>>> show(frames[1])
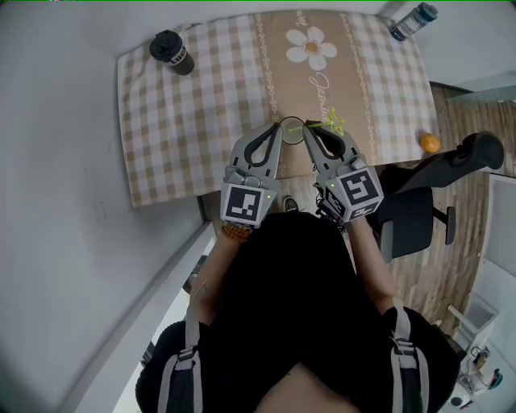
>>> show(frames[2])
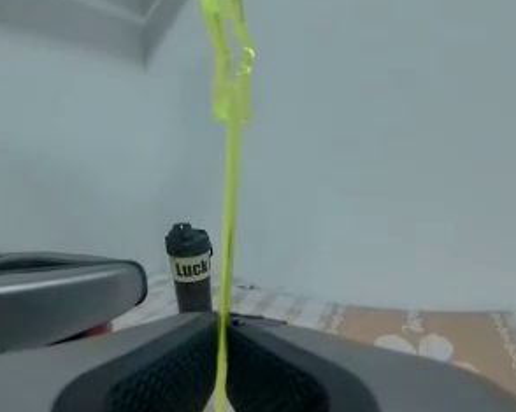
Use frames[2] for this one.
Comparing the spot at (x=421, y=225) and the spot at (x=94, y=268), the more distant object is the spot at (x=421, y=225).
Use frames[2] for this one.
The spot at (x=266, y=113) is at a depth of 60.9 cm.
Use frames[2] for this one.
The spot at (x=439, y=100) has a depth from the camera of 44.5 cm.
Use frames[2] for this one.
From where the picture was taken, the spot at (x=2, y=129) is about 42.1 cm away.
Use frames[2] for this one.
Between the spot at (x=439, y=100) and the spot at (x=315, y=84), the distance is 25.7 cm.
